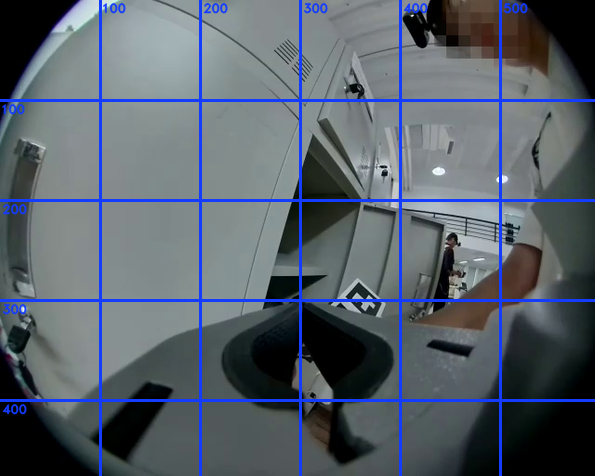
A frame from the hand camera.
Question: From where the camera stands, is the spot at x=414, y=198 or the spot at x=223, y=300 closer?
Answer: the spot at x=223, y=300

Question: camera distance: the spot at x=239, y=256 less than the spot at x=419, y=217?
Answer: yes

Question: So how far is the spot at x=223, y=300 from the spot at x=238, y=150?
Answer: roughly 5.7 inches

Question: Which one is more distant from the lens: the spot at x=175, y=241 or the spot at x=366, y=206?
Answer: the spot at x=366, y=206

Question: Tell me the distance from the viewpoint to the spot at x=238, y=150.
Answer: roughly 4.4 inches

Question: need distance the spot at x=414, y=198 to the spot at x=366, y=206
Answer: roughly 275.0 inches

